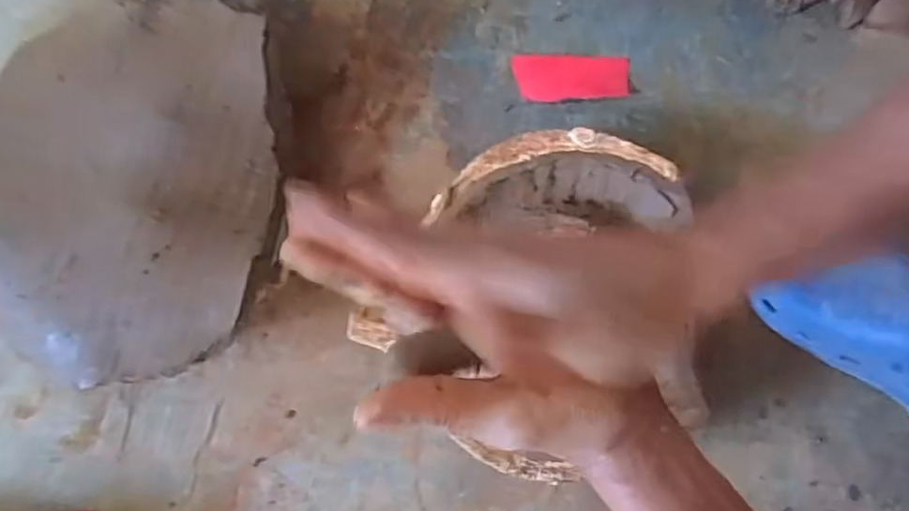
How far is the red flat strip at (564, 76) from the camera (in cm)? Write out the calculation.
Edge pixels: (513, 78), (630, 78)
Physical span ≈ 11.4 cm
Span in pixels = 630 - 513 = 117 px
Focal length ≈ 630 px
Distance from the camera = focal length · physical span / span in pixels = 630 · 11.4 / 117 = 61.4 cm
